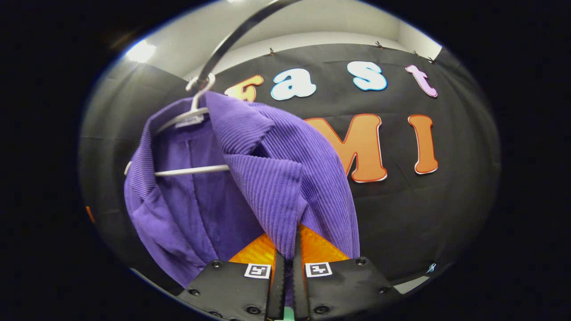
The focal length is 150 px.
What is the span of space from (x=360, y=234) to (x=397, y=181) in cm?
33.5

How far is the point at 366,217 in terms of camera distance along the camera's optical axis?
544mm

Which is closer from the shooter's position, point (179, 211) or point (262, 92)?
point (179, 211)

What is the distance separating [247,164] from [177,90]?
109.4cm

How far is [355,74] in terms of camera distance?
1.726ft

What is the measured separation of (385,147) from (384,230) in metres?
0.455

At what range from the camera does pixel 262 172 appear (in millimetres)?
107

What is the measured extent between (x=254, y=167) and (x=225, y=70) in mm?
1175

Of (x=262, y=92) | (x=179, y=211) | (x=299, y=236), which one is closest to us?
(x=299, y=236)

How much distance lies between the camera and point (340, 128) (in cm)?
56.8

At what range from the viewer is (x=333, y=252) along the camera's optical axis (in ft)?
0.266

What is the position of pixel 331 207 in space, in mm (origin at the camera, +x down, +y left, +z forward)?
(50, -45, 132)

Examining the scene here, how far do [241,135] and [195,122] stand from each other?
0.134 metres

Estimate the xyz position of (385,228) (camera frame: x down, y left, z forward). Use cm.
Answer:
(35.6, -48.0, 50.6)

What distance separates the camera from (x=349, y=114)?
552mm

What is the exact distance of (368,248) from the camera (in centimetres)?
53.1

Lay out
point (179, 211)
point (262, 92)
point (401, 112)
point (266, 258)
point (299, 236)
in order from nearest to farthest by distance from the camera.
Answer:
1. point (266, 258)
2. point (299, 236)
3. point (179, 211)
4. point (401, 112)
5. point (262, 92)

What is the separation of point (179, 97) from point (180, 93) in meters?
0.039

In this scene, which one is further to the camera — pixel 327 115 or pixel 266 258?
pixel 327 115

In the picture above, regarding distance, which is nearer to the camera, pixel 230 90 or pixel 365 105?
pixel 365 105

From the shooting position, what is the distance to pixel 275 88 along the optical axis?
67.0cm

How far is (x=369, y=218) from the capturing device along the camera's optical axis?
1.768 feet

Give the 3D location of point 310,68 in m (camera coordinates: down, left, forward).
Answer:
(-0.583, -0.129, 0.603)
